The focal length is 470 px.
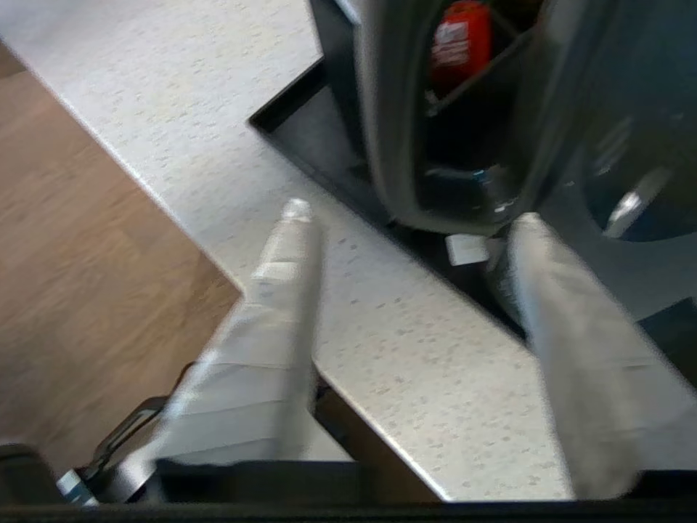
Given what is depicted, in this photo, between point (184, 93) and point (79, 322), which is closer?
point (184, 93)

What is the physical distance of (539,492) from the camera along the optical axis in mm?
231

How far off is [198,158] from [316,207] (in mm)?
105

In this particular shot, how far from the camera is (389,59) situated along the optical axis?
0.119 m

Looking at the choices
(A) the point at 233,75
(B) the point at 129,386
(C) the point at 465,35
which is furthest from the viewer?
(B) the point at 129,386

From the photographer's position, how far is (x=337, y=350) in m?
0.281

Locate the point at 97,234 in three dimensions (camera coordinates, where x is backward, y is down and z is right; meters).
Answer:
(-1.377, -0.077, -0.711)

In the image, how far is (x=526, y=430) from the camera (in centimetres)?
24.1

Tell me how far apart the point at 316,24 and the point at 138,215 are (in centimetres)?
120.6

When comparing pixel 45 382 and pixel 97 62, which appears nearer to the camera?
pixel 97 62

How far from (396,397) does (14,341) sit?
138.6 centimetres

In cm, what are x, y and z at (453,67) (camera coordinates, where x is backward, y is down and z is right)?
(-30.6, -12.9, 7.0)

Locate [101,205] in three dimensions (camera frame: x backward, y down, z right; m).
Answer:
(-1.413, -0.162, -0.719)

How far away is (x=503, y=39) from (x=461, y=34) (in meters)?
0.028

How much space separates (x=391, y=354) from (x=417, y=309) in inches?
1.22

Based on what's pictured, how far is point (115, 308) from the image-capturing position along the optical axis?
1.273 metres

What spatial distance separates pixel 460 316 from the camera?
0.896 ft

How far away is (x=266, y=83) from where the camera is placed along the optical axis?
0.375m

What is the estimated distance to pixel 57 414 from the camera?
3.923 feet

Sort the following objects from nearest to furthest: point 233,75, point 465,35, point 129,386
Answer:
point 465,35
point 233,75
point 129,386

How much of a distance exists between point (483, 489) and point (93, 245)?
1385 millimetres

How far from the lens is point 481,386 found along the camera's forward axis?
254mm

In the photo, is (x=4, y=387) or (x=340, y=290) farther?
(x=4, y=387)
